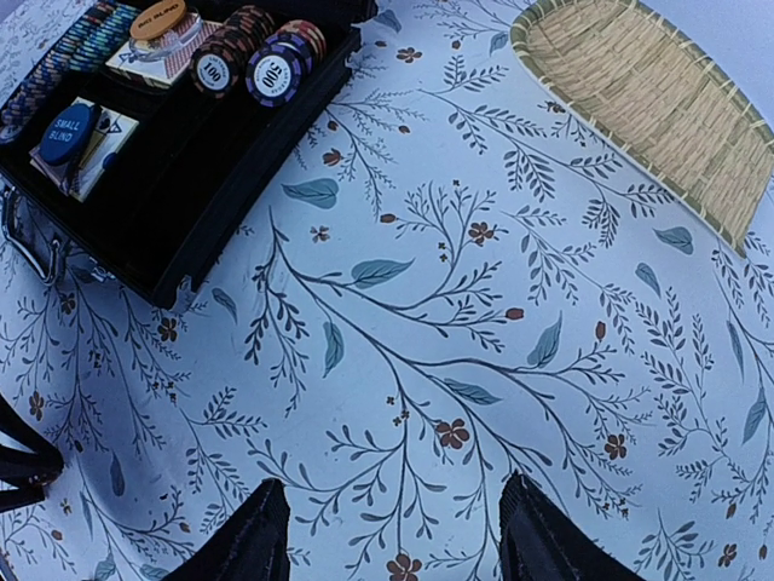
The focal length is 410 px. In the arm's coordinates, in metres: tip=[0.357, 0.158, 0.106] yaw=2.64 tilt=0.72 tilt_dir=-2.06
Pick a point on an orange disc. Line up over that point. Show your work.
Orange disc: pixel (163, 18)
Where the gripper would land: (397, 453)
Offset right in the image ~ -0.167 m
Offset up in the image ~ 0.288 m
Image right, in the arm's axes = (cos(yaw), sin(yaw)) = (cos(2.64), sin(2.64)) = (-0.877, 0.481)
Image up, in the arm's axes = (-sin(yaw), cos(yaw)) = (-0.481, -0.877)
Move = offset right * image right + offset up * image up = -0.167 * (-0.877, 0.481) + 0.288 * (-0.481, -0.877) = (0.008, -0.333) m
New position = tip + move = (0.357, 0.158) + (0.008, -0.333) = (0.365, -0.175) m
Length of the move = sqrt(0.008**2 + (-0.333)**2) = 0.333 m
Lined up to begin with (within 0.02 m)? 0.333 >= 0.02, so no
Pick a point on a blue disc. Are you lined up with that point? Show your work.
Blue disc: pixel (67, 132)
Where the gripper would land: (397, 453)
Offset right in the image ~ -0.217 m
Offset up in the image ~ 0.188 m
Image right, in the arm's axes = (cos(yaw), sin(yaw)) = (cos(2.64), sin(2.64)) = (-0.877, 0.481)
Image up, in the arm's axes = (-sin(yaw), cos(yaw)) = (-0.481, -0.877)
Move = offset right * image right + offset up * image up = -0.217 * (-0.877, 0.481) + 0.188 * (-0.481, -0.877) = (0.100, -0.269) m
New position = tip + move = (0.357, 0.158) + (0.100, -0.269) = (0.457, -0.111) m
Length of the move = sqrt(0.100**2 + (-0.269)**2) = 0.287 m
Lined up (within 0.02 m)? 0.287 >= 0.02, so no
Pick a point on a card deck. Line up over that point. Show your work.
Card deck: pixel (139, 63)
Where the gripper would land: (397, 453)
Offset right in the image ~ -0.184 m
Offset up in the image ~ 0.255 m
Image right, in the arm's axes = (cos(yaw), sin(yaw)) = (cos(2.64), sin(2.64)) = (-0.877, 0.481)
Image up, in the arm's axes = (-sin(yaw), cos(yaw)) = (-0.481, -0.877)
Move = offset right * image right + offset up * image up = -0.184 * (-0.877, 0.481) + 0.255 * (-0.481, -0.877) = (0.039, -0.312) m
New position = tip + move = (0.357, 0.158) + (0.039, -0.312) = (0.396, -0.154) m
Length of the move = sqrt(0.039**2 + (-0.312)**2) = 0.314 m
Lined up to begin with (within 0.02 m)? 0.314 >= 0.02, so no
